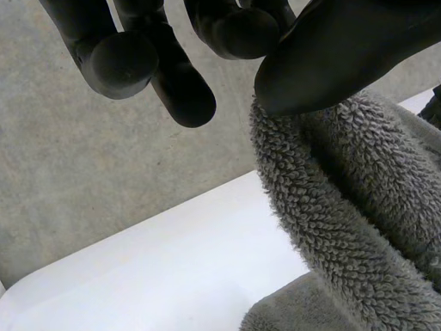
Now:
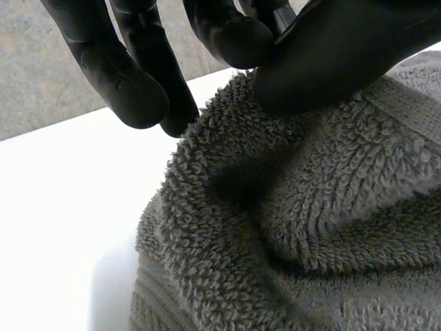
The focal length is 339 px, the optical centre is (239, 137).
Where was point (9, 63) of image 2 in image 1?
[100, 178]
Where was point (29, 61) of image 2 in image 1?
[115, 175]
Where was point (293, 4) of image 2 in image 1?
hidden
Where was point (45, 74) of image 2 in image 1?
[128, 183]
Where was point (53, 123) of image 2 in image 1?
[134, 223]
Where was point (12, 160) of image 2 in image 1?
[109, 265]
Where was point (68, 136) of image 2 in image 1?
[151, 239]
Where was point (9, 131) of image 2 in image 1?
[100, 234]
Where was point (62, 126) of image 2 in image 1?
[143, 228]
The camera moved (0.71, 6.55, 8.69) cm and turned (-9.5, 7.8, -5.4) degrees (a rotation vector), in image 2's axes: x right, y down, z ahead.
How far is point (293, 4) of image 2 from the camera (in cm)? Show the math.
Match in image 1: hidden, so can't triangulate
Depth by eye ≈ 72.3 cm
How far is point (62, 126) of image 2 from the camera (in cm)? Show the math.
Match in image 1: (143, 228)
Lens distortion: small
With the camera's turn undone = (143, 228) rotated by (9.5, -7.8, 5.4) degrees = (89, 161)
Parallax in y = 161 - 126 = 35 px
Pixels from centre = 161 - 137 = 24 px
Depth = (focal length * move down - pixels from centre * move ahead) / parallax = (339 * 6.55 - 24 * 8.69) / 35 = (2220.45 - 208.56) / 35 = 2011.89 / 35 = 57.5 cm
